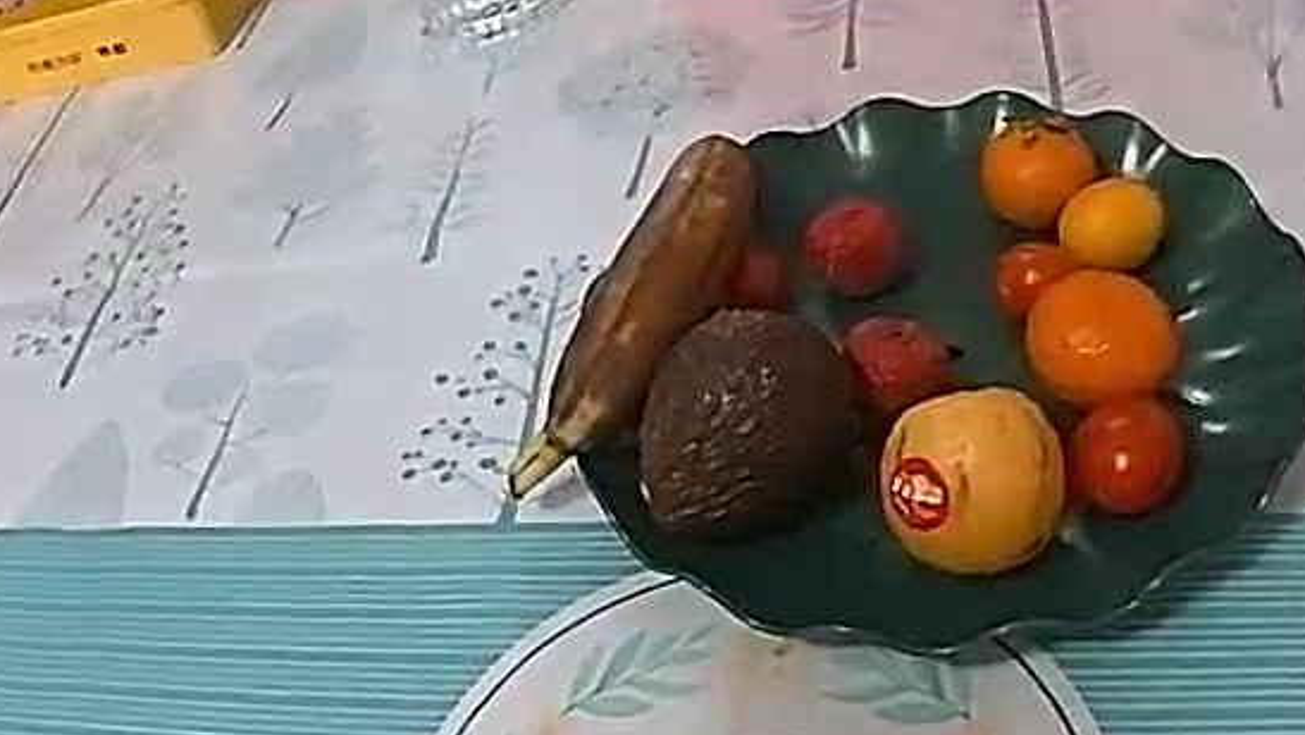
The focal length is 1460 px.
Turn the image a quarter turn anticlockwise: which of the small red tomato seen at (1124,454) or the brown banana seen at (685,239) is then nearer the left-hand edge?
the brown banana
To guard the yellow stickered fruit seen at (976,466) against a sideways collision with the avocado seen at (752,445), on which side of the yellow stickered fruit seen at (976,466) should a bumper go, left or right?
left
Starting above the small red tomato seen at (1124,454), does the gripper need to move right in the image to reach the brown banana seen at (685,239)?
no
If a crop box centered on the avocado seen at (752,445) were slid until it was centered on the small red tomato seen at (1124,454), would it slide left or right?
right
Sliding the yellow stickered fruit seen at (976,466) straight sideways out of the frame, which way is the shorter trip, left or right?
right
